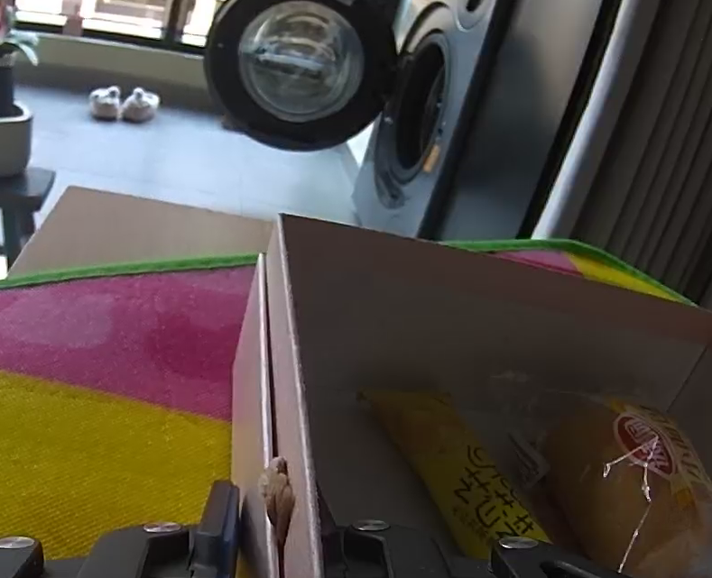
Between the washing machine at column 429, row 99 and point column 638, row 453, which is further from where the shot was taken?
washing machine at column 429, row 99
Can you tell how far the cardboard box at column 529, row 298 is from the camera (cm)? Just the number.
23.6
i need the depth for the yellow packet at column 457, row 469
Use cm. Just the number.
20.8
Can you measure the wrapped golden bun at column 646, row 487 to the dark stool at column 20, row 188 (cm)? Just the number.
101.0
the wrapped golden bun at column 646, row 487 or the dark stool at column 20, row 188 nearer to camera
wrapped golden bun
Point column 668, row 248 vs point column 255, row 169: is the first one nearer the camera?
Yep.
how far away is point column 638, row 453 from the washing machine at column 429, row 99
Use cm. Just the number.
140.0
